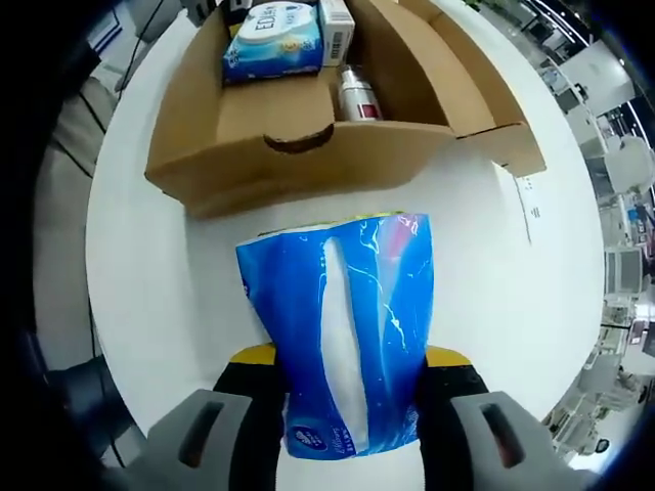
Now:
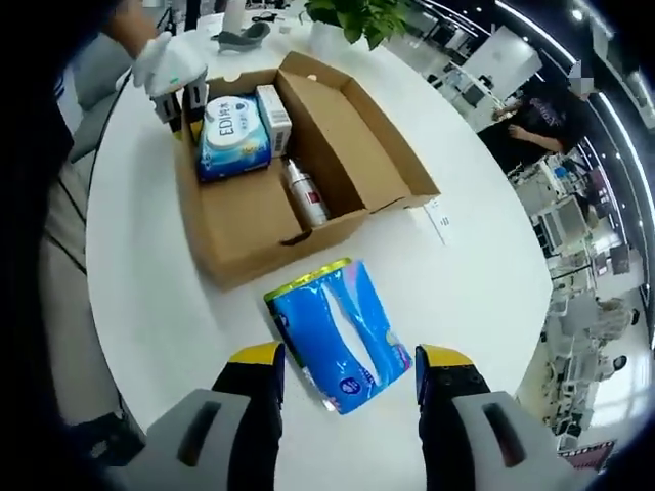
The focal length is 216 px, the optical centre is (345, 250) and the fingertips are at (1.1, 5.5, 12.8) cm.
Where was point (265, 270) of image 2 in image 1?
[261, 196]
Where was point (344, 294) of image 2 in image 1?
[369, 266]
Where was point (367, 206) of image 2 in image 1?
[452, 125]
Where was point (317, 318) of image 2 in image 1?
[301, 294]
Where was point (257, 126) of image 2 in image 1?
[307, 23]
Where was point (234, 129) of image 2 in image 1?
[275, 24]
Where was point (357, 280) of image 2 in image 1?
[408, 247]
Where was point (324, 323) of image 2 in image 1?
[307, 305]
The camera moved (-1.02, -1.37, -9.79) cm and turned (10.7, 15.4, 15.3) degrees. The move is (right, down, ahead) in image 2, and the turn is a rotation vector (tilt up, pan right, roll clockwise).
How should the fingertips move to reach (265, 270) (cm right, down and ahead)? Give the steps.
Same point in image 1: (261, 196)
Lens distortion: small
Without the rotation = (261, 196) rotated by (-10.7, -15.4, -15.3) degrees = (180, 268)
Disparity in x = 180 − 265 = -85 px
Pixels from centre = 180 − 345 = -165 px
Depth = (focal length × move right − pixels from centre × move ahead) / disparity = (216 × (-1.02) − (-165) × (-9.79)) / (-85) = (-220.32 − 1615.35) / (-85) = -1835.67 / (-85) = 21.6 cm
Right of the camera ≈ -8.4 cm
Down from the camera ≈ 2.2 cm
Offset = (right, down, depth) − fingertips = (-8.4, 2.2, 21.6) − (1.1, 5.5, 12.8) = (-9.5, -3.3, 8.8) cm
Would the fingertips close on that exact spot? no
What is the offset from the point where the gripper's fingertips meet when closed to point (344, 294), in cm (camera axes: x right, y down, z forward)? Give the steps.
Same point in image 1: (369, 266)
Lens distortion: small
Without the rotation = (369, 266) rotated by (-10.7, -15.4, -15.3) degrees = (320, 308)
Disparity in x = 320 − 344 = -24 px
Pixels from centre = 320 − 345 = -25 px
Depth = (focal length × move right − pixels from centre × move ahead) / disparity = (216 × (-1.02) − (-25) × (-9.79)) / (-24) = (-220.32 − 244.75) / (-24) = -465.07 / (-24) = 19.4 cm
Right of the camera = (x − centre x) × depth / focal length = (344 − 345) × 19.4 / 216 = -0.1 cm
Down from the camera = (y − centre y) × depth / focal length = (294 − 250) × 19.4 / 216 = 4.0 cm
Offset = (right, down, depth) − fingertips = (-0.1, 4.0, 19.4) − (1.1, 5.5, 12.8) = (-1.2, -1.5, 6.6) cm
Would the fingertips close on that exact spot? no
